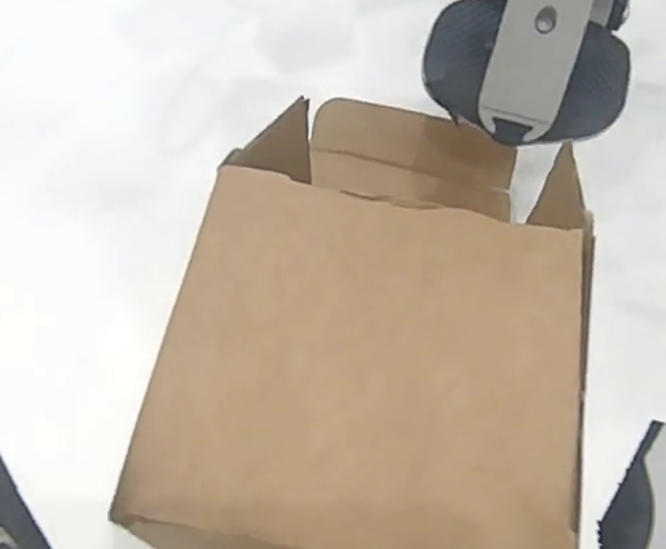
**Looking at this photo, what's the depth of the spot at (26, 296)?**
About 21.6 centimetres.

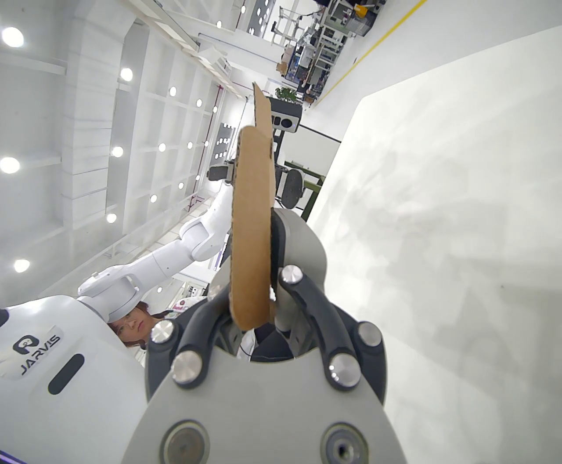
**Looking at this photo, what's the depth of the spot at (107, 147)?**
About 386.4 centimetres.

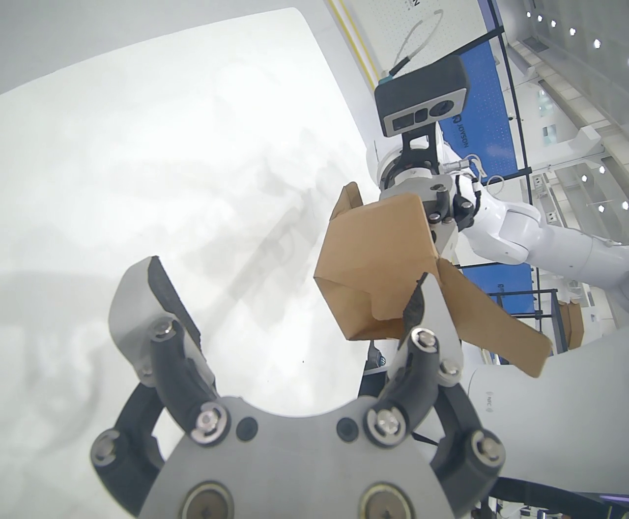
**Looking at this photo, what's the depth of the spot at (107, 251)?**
About 18.7 centimetres.

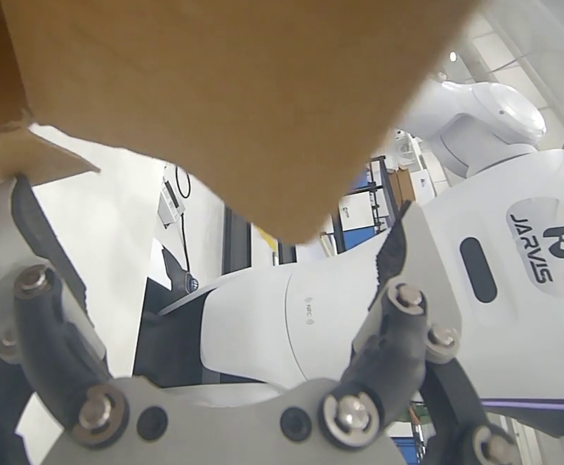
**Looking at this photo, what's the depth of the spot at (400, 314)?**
About 8.8 centimetres.

